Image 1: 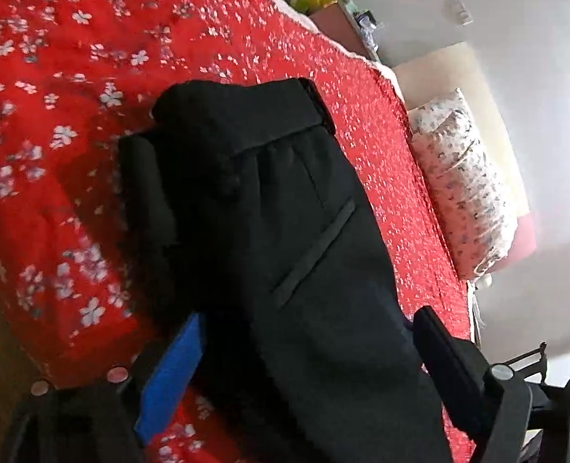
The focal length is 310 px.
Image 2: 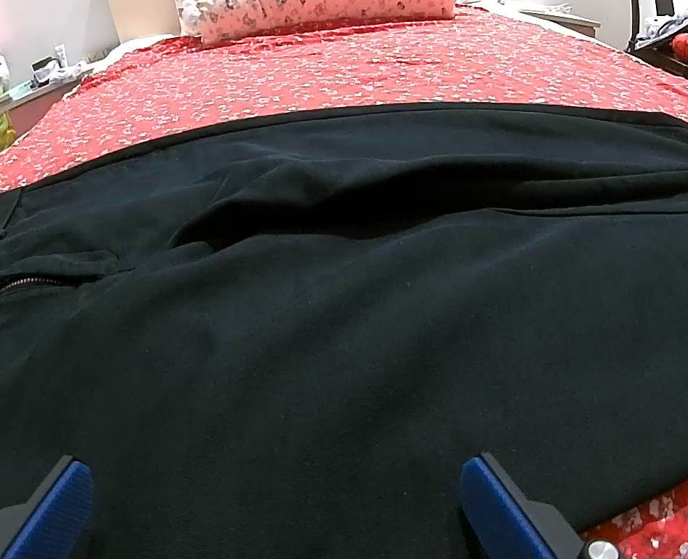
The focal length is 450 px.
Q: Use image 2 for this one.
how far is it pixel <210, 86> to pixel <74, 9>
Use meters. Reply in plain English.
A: approx 1.476m
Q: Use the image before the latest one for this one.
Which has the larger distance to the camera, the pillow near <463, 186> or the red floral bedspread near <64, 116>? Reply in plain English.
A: The pillow is deeper.
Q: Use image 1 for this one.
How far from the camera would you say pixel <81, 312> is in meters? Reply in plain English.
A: 0.092m, roughly.
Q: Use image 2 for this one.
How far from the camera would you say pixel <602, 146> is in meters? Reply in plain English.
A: Around 0.378m.
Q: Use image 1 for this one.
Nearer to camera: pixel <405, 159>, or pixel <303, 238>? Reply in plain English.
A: Pixel <303, 238>.
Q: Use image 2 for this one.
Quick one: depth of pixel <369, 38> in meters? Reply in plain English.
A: I'd estimate 0.905m.
